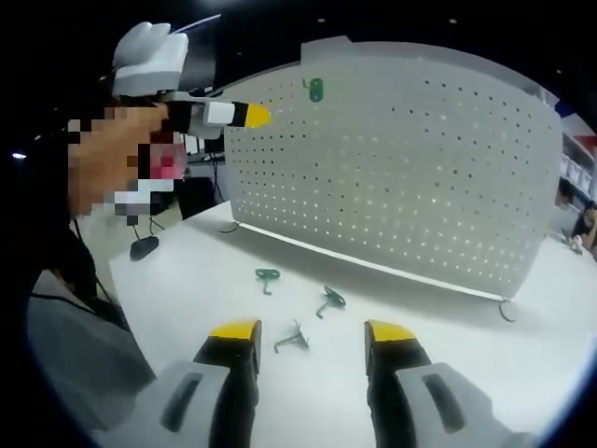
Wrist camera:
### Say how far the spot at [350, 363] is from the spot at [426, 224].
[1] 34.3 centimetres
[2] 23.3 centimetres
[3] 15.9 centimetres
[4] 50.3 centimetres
2

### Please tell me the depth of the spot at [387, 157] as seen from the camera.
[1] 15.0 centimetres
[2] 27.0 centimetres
2

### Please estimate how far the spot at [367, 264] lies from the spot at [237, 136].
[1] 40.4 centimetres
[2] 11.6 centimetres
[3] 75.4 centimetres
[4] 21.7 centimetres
1

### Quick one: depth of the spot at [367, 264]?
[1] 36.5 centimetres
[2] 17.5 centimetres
1

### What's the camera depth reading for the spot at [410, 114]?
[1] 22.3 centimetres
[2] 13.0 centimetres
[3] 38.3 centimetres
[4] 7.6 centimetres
1

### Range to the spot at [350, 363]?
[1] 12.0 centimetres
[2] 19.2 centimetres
2

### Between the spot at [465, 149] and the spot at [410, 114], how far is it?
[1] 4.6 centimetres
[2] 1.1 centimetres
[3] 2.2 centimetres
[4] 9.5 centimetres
4

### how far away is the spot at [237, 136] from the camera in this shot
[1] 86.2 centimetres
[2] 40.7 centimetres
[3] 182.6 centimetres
2

